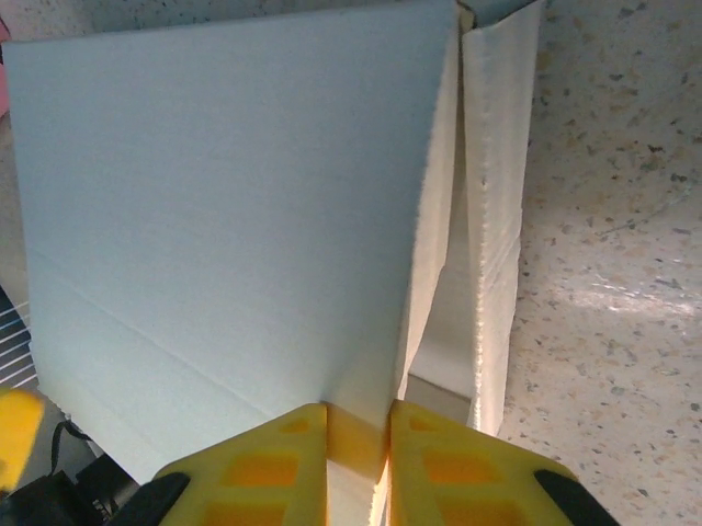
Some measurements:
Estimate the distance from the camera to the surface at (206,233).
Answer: 107 mm
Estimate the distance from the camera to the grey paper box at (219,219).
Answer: 103 mm
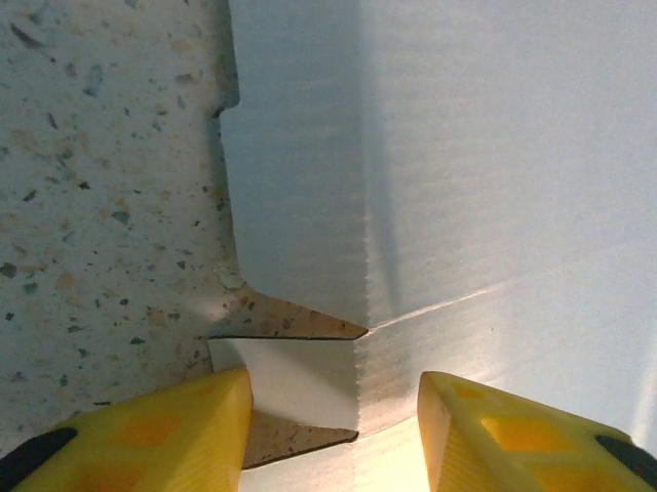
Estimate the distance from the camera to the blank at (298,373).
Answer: 101 mm
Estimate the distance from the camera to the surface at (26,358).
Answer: 73 mm
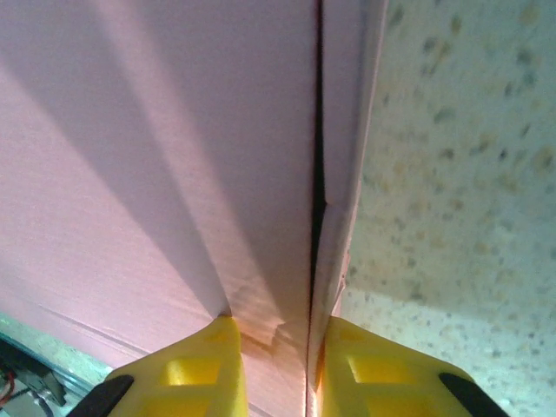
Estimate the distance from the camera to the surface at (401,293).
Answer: 95 mm
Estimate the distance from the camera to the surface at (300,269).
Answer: 94 mm
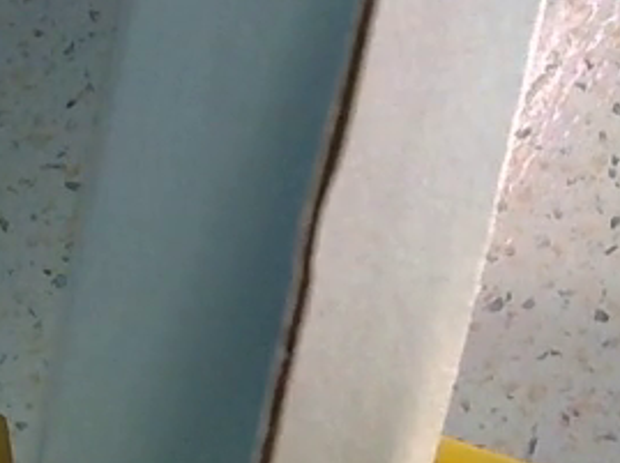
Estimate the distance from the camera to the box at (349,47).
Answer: 60 mm
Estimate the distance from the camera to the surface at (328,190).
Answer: 62 mm
